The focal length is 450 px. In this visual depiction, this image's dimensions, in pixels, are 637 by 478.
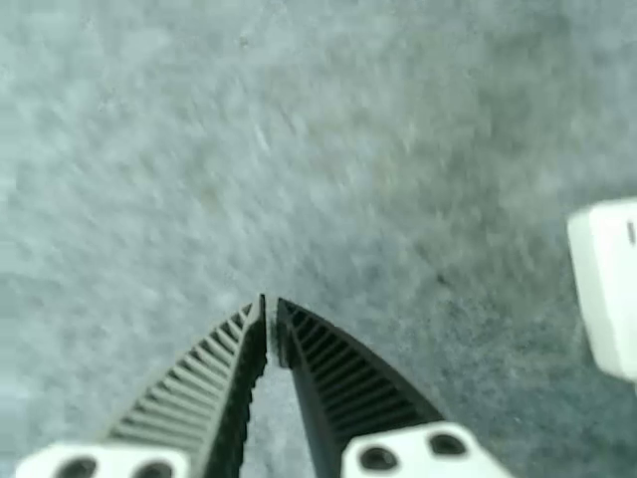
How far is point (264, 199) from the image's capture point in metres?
0.159

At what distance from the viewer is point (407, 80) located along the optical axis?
15.7cm

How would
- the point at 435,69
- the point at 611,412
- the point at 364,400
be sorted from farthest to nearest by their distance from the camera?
the point at 435,69 > the point at 611,412 > the point at 364,400

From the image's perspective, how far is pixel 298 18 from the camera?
0.547 feet

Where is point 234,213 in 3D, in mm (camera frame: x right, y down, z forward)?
(-29, -9, 160)

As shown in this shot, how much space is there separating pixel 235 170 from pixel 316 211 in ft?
0.109

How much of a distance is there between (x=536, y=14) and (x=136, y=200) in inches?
6.09

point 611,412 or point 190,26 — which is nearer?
point 611,412

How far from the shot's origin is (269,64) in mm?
166

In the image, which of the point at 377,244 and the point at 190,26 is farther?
the point at 190,26

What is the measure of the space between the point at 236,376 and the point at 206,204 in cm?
8.3

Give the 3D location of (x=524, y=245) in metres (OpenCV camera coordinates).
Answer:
(0.066, 0.002, 0.144)

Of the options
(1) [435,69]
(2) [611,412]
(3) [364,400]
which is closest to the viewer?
(3) [364,400]

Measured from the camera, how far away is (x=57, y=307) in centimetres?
16.5

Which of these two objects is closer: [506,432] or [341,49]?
[506,432]

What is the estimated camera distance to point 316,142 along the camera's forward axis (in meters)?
0.159

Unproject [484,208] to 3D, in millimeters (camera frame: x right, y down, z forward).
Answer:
(55, -10, 148)

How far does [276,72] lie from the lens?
0.165 m

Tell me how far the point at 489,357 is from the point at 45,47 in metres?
0.203

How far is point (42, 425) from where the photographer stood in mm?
160

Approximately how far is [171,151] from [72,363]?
0.276ft

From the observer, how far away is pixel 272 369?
0.151 m
